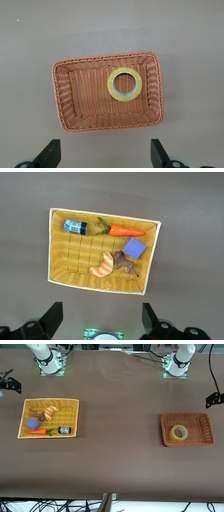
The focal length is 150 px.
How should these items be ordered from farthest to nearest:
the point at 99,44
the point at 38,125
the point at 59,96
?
the point at 38,125 > the point at 99,44 > the point at 59,96

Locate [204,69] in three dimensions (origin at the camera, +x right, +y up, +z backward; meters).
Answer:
(0.327, 0.053, -0.530)

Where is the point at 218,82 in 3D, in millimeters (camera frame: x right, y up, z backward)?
(380, 6, -533)

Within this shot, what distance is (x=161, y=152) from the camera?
0.121 m

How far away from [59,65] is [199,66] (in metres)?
0.476

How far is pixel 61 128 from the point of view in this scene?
57.8cm

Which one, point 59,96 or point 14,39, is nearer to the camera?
point 59,96

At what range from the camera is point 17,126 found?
1.920 feet

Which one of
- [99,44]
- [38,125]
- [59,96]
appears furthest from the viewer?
[38,125]

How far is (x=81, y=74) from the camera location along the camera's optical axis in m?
0.543

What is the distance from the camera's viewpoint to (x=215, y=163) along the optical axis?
0.569 metres

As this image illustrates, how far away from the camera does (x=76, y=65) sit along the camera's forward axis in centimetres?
51.0

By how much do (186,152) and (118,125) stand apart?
0.971 ft

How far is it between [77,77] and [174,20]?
388mm

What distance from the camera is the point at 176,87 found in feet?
1.779

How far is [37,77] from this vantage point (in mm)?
559

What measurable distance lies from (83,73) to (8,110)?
12.68 inches

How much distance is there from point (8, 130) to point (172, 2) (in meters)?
0.753

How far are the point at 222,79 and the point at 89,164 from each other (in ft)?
1.920

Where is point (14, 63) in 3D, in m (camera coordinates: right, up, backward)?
(-0.350, 0.072, -0.556)

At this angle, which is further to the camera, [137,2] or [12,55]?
[12,55]

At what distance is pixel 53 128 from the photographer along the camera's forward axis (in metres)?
0.580

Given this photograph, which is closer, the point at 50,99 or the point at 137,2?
the point at 137,2
